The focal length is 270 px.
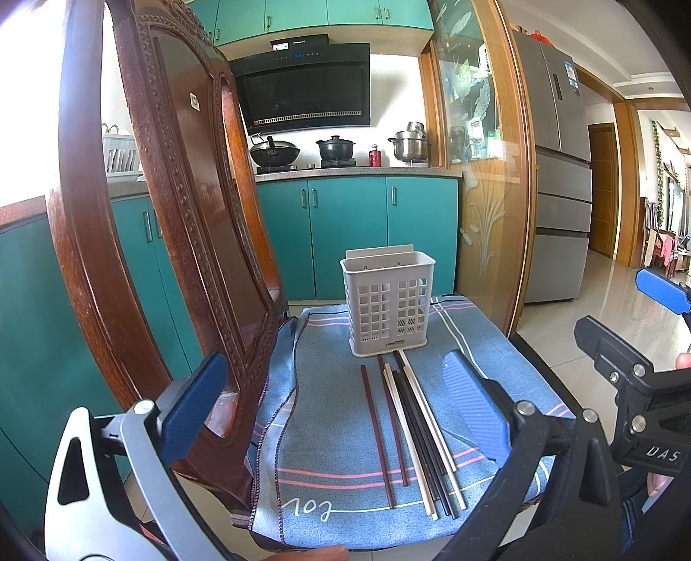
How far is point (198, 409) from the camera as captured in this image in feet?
0.26

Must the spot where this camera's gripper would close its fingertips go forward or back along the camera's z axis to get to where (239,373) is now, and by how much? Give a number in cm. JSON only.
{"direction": "forward", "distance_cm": 10.7}

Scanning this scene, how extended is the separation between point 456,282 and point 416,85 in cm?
143.3

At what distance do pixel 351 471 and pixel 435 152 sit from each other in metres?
1.85

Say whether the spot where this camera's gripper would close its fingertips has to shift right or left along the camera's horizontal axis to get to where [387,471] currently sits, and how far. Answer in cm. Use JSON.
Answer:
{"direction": "right", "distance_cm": 5.3}

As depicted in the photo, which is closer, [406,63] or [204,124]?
[204,124]

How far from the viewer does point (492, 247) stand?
3.340 ft

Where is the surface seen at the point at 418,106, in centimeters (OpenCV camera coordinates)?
(60.3, -123.2, 154.2)

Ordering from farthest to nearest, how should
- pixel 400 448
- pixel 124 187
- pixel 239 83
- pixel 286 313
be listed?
pixel 239 83 → pixel 124 187 → pixel 286 313 → pixel 400 448

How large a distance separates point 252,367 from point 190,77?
35.8cm

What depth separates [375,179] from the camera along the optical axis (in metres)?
1.28

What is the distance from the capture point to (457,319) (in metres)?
0.47

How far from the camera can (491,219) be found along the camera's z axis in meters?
1.01

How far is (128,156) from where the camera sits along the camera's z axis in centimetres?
66.3

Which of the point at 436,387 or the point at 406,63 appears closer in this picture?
the point at 436,387

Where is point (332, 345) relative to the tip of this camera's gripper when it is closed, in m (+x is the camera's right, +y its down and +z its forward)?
(-0.003, 0.079, 0.315)

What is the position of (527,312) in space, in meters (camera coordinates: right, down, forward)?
(1.148, 0.202, 1.263)

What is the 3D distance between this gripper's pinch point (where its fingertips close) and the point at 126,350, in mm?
119

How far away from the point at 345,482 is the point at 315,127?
1.83 metres

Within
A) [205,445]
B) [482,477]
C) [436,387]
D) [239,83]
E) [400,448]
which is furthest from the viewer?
[239,83]

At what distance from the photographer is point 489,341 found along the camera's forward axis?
0.39 m

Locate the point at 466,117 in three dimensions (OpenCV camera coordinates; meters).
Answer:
(0.695, -0.844, 1.078)

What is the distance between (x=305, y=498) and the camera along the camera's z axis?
18.2cm

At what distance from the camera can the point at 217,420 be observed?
0.19 meters

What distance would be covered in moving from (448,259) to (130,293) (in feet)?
4.91

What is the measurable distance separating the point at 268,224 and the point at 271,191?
0.587 ft

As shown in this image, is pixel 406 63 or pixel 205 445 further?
pixel 406 63
